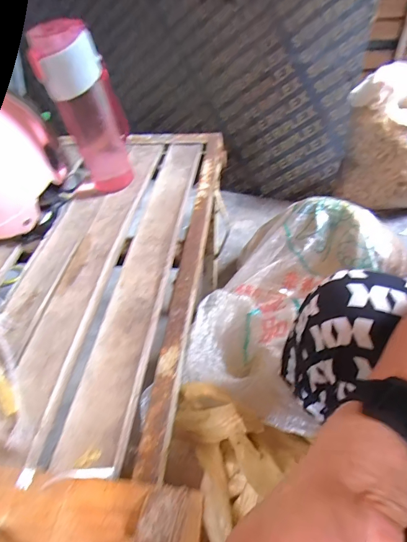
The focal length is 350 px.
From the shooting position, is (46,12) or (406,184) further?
(46,12)

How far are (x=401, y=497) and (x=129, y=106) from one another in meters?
1.367

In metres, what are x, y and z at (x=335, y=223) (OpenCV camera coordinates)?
(0.284, -0.102, 0.746)

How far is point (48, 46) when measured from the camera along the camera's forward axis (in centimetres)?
42.2

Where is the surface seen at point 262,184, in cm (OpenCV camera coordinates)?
(20.9, -30.5, 122.3)

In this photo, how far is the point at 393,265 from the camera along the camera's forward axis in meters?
0.705

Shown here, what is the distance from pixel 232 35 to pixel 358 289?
0.995 meters

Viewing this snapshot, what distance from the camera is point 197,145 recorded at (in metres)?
0.643

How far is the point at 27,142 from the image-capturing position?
479mm

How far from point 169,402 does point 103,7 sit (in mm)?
1258

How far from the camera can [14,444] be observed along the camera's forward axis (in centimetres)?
30.3

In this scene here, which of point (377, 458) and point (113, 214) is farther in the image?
point (113, 214)

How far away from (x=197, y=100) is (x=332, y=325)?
3.330 ft

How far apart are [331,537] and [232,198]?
116.0 centimetres

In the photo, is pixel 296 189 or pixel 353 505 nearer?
pixel 353 505

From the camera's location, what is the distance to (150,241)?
476 millimetres

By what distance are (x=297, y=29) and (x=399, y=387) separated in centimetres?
115.5

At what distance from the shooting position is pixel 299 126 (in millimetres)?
1102

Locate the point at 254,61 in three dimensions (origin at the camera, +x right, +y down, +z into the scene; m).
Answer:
(0.150, -0.623, 1.030)

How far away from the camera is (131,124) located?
4.332 ft

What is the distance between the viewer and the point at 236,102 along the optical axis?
113.1cm

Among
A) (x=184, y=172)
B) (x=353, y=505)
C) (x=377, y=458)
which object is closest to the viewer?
(x=353, y=505)

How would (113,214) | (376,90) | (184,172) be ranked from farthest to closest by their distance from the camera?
1. (376,90)
2. (184,172)
3. (113,214)
